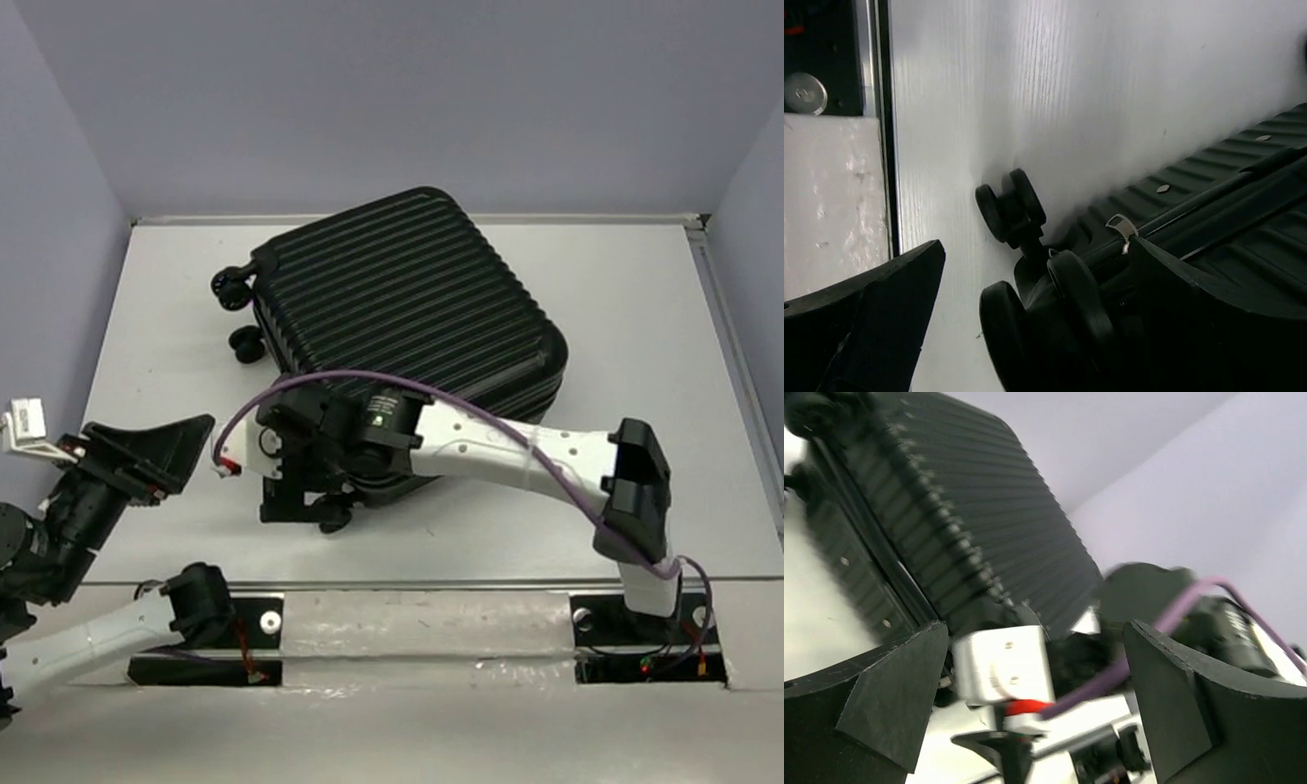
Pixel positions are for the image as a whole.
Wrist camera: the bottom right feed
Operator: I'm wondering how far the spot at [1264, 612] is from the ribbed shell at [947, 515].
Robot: Approximately 0.799m
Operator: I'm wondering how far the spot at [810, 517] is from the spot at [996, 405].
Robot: Approximately 0.519m
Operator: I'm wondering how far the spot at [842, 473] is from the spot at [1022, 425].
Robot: Approximately 0.577m
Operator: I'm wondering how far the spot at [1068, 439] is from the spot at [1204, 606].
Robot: Approximately 0.818m
